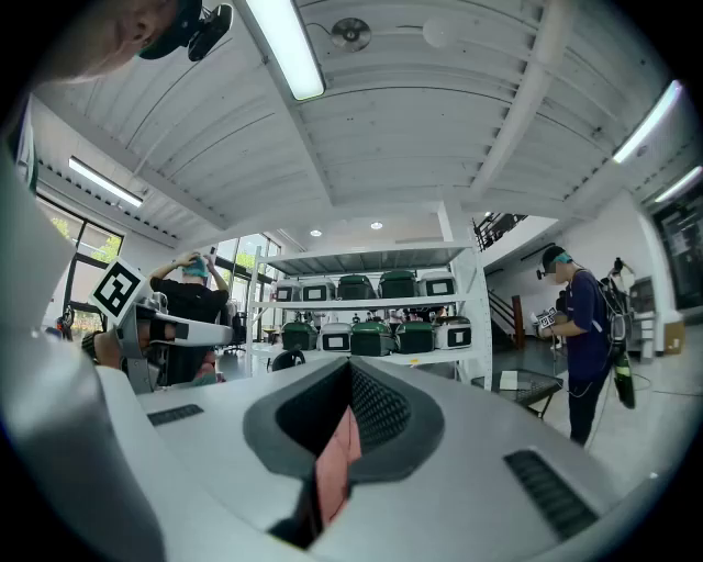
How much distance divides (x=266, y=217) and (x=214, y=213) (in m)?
0.971

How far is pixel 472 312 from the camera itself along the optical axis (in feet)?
4.579

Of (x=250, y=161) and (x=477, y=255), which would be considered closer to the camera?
(x=477, y=255)

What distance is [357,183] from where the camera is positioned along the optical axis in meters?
1.893

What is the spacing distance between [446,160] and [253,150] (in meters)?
2.057

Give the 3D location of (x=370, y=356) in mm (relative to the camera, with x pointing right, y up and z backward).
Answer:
(137, -587, -1170)

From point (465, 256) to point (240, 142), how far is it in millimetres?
2570

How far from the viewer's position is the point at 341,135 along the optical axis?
126.1 cm

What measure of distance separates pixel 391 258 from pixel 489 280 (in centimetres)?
532.2

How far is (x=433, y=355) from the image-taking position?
1.057 m

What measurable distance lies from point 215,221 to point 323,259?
88.91 inches

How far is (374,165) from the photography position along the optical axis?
1.614 m

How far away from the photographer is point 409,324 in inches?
48.34

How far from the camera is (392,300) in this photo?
3.839 ft

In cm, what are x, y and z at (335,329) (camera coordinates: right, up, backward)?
(-14.6, -44.9, -139.2)

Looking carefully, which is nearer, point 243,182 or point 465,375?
point 465,375

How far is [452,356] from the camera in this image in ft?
3.280

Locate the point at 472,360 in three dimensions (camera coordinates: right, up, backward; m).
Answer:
(1.191, -0.818, -1.328)

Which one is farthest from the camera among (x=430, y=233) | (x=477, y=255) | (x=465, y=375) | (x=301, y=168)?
(x=430, y=233)

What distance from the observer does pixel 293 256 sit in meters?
1.422

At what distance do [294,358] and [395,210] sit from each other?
1.964m

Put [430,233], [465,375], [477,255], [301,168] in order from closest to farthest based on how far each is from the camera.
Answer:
1. [477,255]
2. [465,375]
3. [301,168]
4. [430,233]

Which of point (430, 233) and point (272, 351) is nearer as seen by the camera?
point (272, 351)
